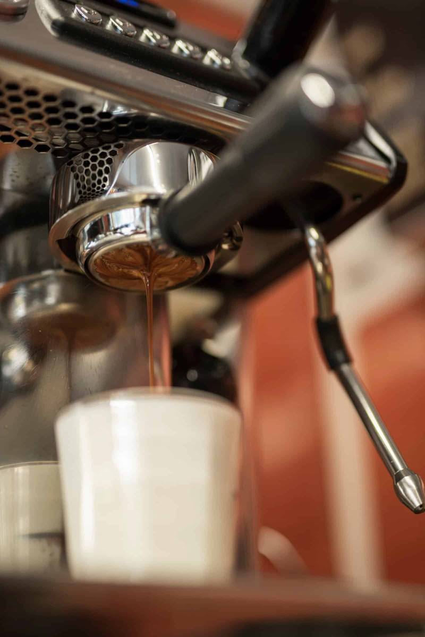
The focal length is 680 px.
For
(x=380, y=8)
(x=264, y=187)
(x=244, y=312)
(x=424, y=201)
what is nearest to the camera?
(x=264, y=187)

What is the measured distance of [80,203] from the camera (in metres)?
0.32

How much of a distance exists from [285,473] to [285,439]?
0.06 metres

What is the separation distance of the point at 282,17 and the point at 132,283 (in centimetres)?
19

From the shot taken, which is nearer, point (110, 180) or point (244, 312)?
point (110, 180)

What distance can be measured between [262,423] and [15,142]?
2.87 feet

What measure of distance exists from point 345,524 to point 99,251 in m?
0.90

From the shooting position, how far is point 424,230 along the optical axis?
1.09m

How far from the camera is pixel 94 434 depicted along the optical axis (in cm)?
24

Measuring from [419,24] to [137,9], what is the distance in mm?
748

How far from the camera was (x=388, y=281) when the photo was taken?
1.19 metres

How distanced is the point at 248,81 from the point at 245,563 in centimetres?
30

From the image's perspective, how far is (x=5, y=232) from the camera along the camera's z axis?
39 cm

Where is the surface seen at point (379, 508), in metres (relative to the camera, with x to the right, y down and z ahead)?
(0.26, 0.30, 1.06)

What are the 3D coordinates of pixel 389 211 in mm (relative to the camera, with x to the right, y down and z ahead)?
(256, -155, 979)

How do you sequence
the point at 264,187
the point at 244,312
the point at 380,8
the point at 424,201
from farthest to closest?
the point at 380,8 > the point at 424,201 > the point at 244,312 > the point at 264,187

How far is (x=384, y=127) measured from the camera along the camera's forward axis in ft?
3.66

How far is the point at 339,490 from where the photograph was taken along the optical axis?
1.12 m

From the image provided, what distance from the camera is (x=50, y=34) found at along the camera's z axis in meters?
0.31

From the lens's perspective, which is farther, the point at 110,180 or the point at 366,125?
the point at 366,125

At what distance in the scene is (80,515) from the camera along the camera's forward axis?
243mm

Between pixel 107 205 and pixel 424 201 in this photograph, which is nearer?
pixel 107 205

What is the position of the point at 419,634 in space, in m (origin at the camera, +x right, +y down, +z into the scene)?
(0.08, 0.13, 0.28)
